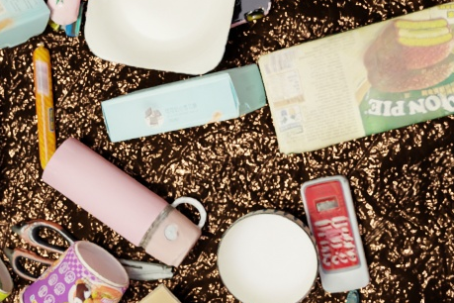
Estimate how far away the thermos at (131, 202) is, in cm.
109.9
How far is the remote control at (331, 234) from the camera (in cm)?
105.4
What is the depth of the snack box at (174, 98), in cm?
102.6
